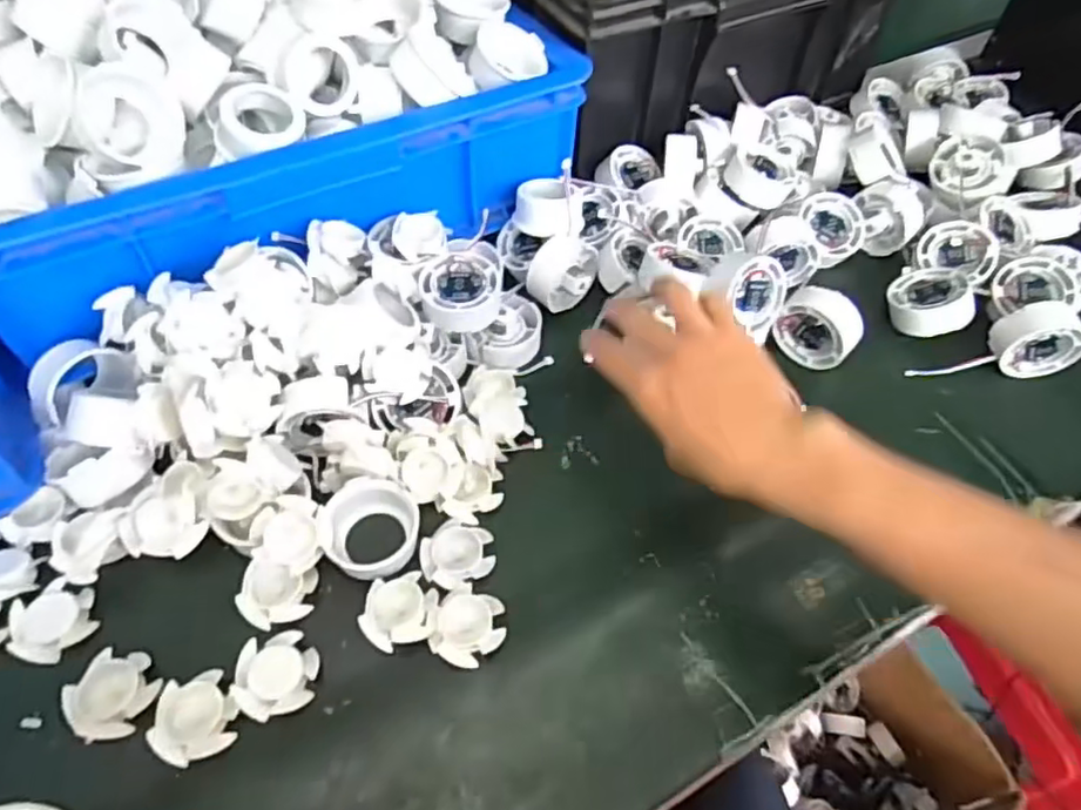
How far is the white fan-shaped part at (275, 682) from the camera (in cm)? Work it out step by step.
Edges: (279, 632), (279, 717)
Real size: about 4.3 cm
Size in pixels = 717 - 632 = 85 px
Focal length: about 730 px
Depth = focal length * real size / size in pixels = 730 * 4.3 / 85 = 36.9 cm
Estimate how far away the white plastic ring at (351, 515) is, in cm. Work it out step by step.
Edges: (367, 477), (367, 581)
Real size: about 6.0 cm
Size in pixels = 581 - 477 = 104 px
Depth = focal length * real size / size in pixels = 730 * 6.0 / 104 = 42.1 cm
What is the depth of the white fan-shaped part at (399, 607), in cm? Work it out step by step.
Edges: (391, 578), (391, 653)
Real size: about 4.1 cm
Size in pixels = 653 - 578 = 75 px
Depth = focal length * real size / size in pixels = 730 * 4.1 / 75 = 39.9 cm
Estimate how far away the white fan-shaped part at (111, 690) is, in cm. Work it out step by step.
Edges: (61, 691), (160, 691)
Real size: about 4.9 cm
Size in pixels = 160 - 61 = 99 px
Depth = focal length * real size / size in pixels = 730 * 4.9 / 99 = 36.1 cm
